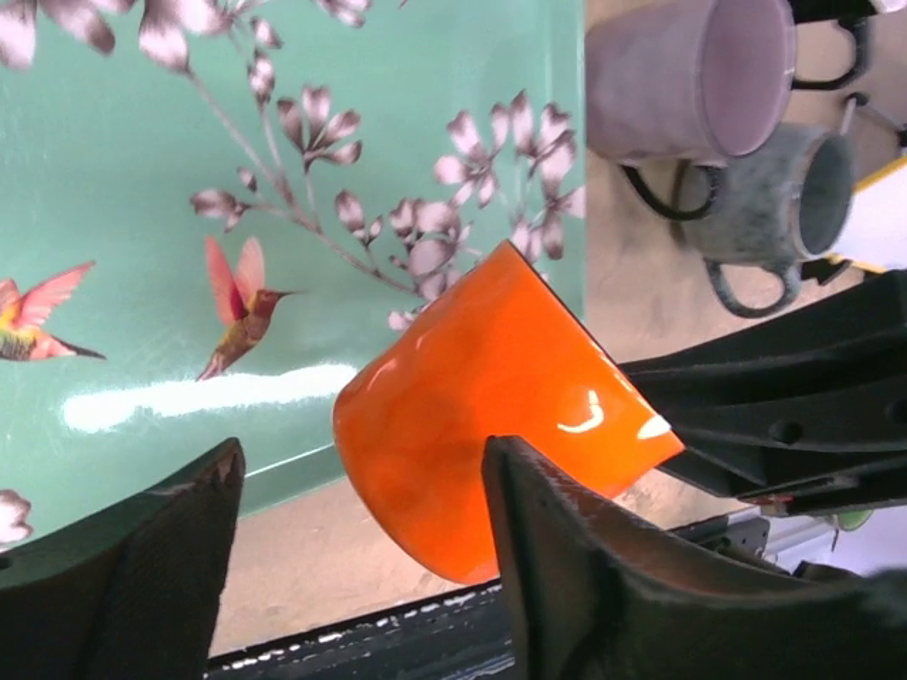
**If the arm carries something sideways from the orange cup to the mug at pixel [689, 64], which direction does it move across the picture, left or right?**
Right

**If air were blown at the mug from the outside inward toward the photo's middle, which way would the mug be pushed, left or right?**
Left

**If the mug is ranked as more distant from the camera than the orange cup, is that ranking correct or wrong?**
Correct

**If you slide a sheet of paper down over the printed photo from its top edge, which of the mug or the orange cup gets hidden first?**
The mug

**Plotting raw top-origin pixel (x, y) centers on a standard y-up chart, which point sits nearer the chart's bottom, the mug or the orange cup?**
The mug

**In the OpenGL convention, where the camera looks down the negative z axis, which object has the more negative z value, the mug or the orange cup?**
The mug

